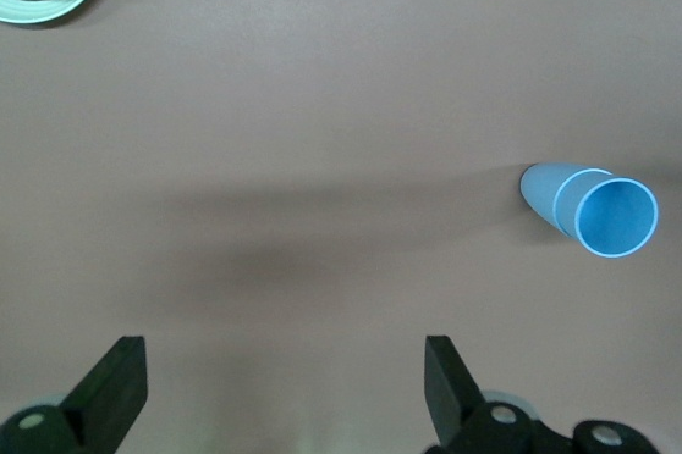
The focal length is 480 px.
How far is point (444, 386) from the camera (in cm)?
12.5
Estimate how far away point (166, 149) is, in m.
0.56
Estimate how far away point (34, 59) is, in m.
0.53
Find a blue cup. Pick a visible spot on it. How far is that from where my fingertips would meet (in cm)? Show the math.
Where the fingertips would meet: at (286, 346), depth ≈ 16.4 cm
Blue cup: at (604, 210), depth ≈ 52.0 cm
Ahead = object depth - fingertip depth = 52.0 - 16.4 = 35.6 cm
Right of the fingertips ≈ 32.8 cm
Down from the fingertips ≈ -1.5 cm
Total distance = sqrt(ahead^2 + right^2 + down^2) = sqrt(35.6^2 + 32.8^2 + (-1.5)^2) = 48.4 cm
